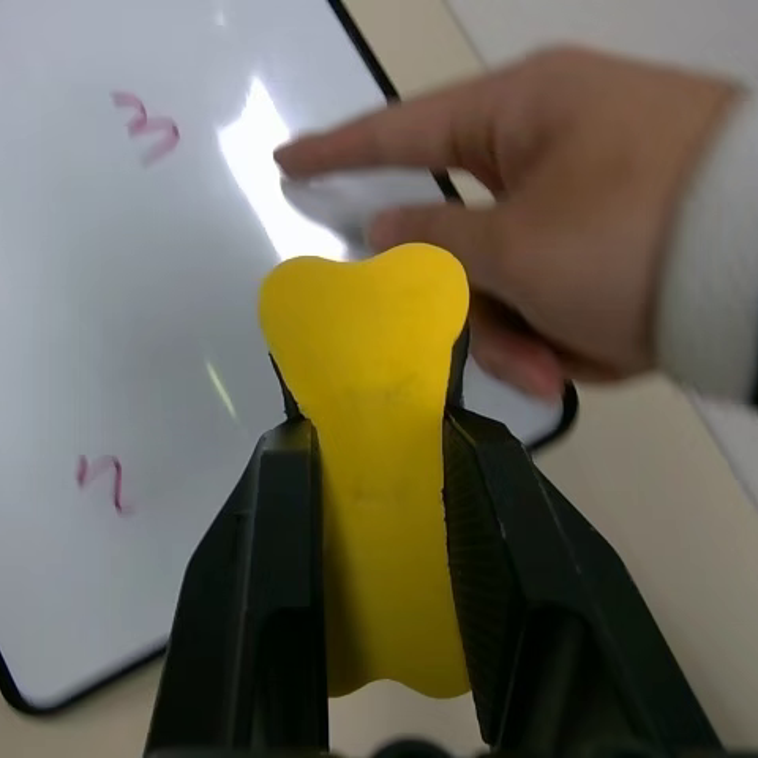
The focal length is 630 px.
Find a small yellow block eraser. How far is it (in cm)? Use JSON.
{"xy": [360, 335], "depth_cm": 9.6}
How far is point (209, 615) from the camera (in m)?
0.062
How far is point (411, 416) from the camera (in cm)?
9.2
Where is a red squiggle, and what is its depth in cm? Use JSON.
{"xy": [87, 472], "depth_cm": 20.4}
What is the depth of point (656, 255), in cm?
11.0
